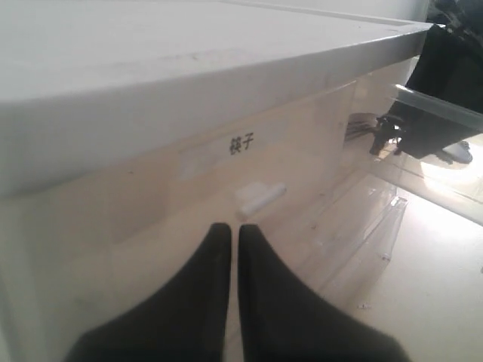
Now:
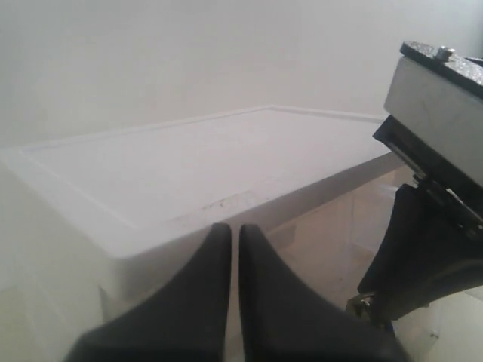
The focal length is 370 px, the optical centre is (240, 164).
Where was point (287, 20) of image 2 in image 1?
out of view
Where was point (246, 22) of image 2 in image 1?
out of view
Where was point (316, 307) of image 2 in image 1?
on the gripper
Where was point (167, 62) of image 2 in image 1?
out of view
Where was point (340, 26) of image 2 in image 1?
out of view
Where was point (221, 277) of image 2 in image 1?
on the gripper
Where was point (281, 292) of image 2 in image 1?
on the gripper
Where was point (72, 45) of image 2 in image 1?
out of view
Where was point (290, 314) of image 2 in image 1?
on the gripper
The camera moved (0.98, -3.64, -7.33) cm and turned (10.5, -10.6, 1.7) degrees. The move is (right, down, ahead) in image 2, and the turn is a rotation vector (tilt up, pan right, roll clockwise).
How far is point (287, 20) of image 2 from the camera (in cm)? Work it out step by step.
Match in image 1: out of view, so can't triangulate
Depth by eye ≈ 65.2 cm
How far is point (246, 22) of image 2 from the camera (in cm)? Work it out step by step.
Match in image 1: out of view, so can't triangulate
Depth by eye ≈ 59.6 cm
